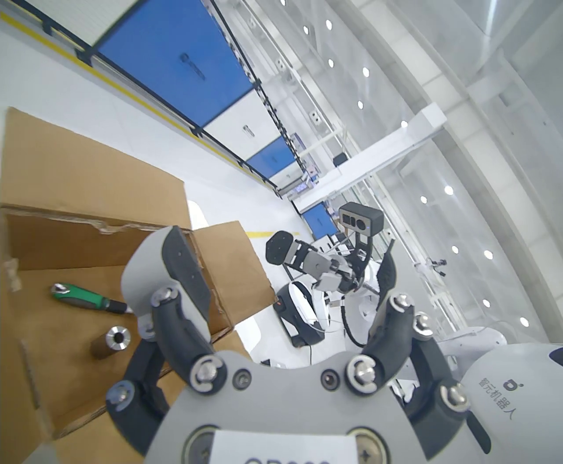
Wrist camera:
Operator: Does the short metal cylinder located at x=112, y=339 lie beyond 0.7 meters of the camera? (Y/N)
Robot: N
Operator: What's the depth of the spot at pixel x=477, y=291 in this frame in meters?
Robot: 5.49
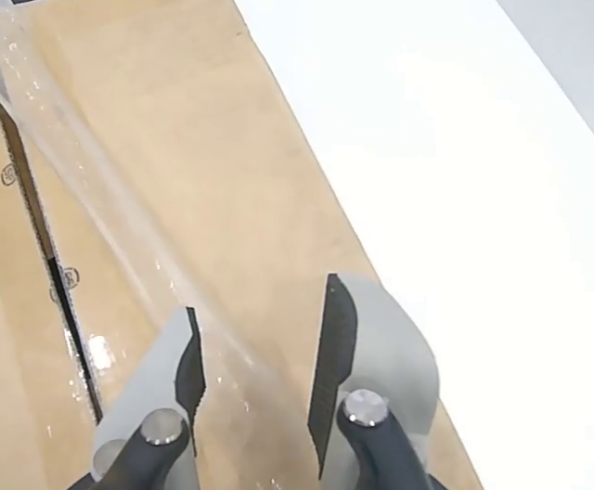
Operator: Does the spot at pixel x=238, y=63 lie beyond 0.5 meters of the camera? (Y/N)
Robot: N
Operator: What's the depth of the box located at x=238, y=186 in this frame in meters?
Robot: 0.20
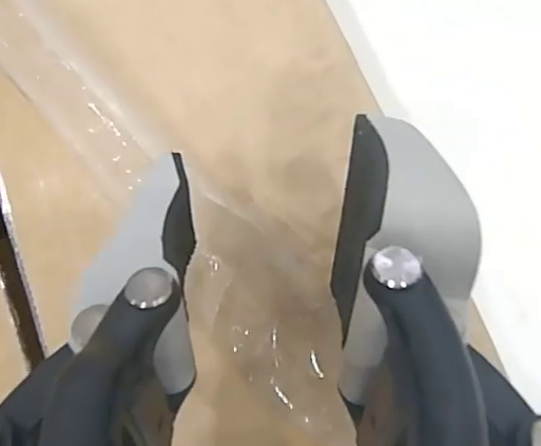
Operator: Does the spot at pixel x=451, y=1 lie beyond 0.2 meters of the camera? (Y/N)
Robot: Y
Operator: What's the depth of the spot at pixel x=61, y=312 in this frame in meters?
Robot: 0.17
